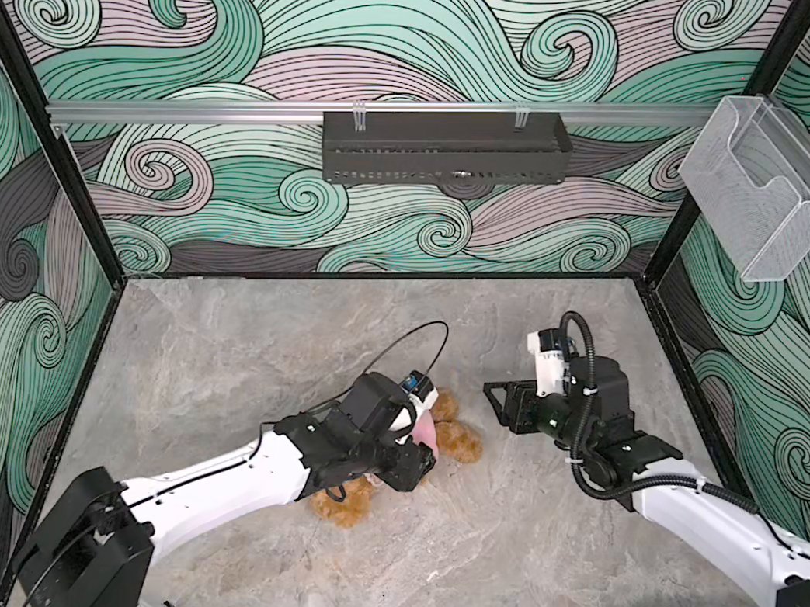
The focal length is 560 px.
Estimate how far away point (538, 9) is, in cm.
85.7
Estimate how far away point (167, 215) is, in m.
1.157
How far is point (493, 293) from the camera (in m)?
1.212
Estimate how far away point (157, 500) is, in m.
0.468
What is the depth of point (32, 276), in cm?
97.1
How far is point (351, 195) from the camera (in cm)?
112.4
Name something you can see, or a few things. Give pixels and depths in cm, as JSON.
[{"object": "back aluminium rail", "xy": [55, 112], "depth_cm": 96.0}]
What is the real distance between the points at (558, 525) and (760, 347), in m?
0.464
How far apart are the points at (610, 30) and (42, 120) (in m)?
0.943
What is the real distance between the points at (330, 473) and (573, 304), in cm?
79.0
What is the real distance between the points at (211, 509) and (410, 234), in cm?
82.0
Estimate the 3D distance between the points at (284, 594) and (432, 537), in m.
0.237
